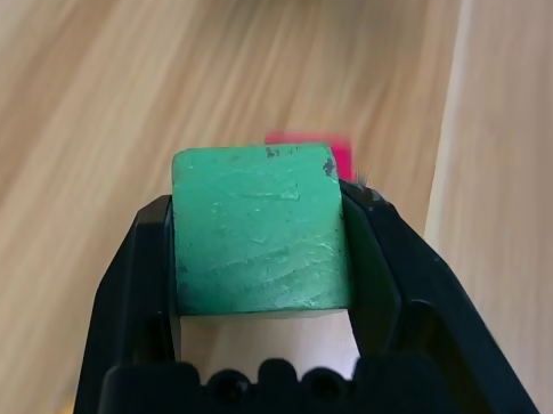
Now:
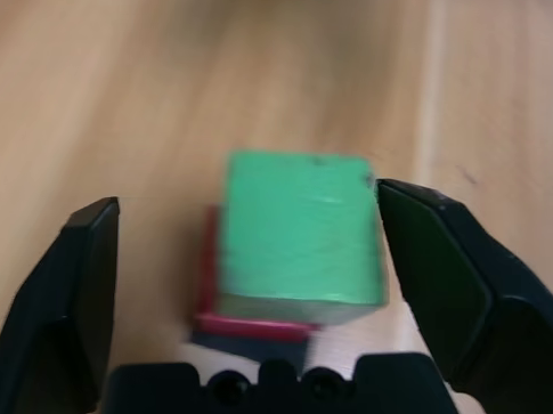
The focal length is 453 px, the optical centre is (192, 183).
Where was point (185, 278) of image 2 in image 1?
hidden
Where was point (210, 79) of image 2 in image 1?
[262, 54]
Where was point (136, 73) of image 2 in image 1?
[201, 52]
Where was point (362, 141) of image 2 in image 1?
[393, 98]
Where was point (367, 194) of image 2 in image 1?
moved
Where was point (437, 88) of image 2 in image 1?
[464, 50]
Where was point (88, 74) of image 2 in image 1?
[162, 55]
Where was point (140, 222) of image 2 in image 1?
hidden
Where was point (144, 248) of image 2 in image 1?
hidden
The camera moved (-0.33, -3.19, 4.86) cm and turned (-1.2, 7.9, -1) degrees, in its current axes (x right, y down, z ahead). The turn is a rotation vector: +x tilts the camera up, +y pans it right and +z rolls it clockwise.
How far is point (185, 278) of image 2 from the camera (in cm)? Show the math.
In image 1: hidden, so can't triangulate
Estimated depth ≈ 18.9 cm
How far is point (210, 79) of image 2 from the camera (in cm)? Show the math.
In image 1: (262, 54)
Lens distortion: small
Corrected for the turn = (262, 54) rotated by (1.2, -7.9, 1) degrees = (202, 46)
Disparity in y = 46 − 79 = -33 px
Pixels from centre = 46 − 183 = -137 px
Depth = (focal length × move down − pixels from centre × move ahead) / disparity = (453 × (-3.19) − (-137) × 4.86) / (-33) = (-1445.07 − (-665.82)) / (-33) = -779.25 / (-33) = 23.6 cm
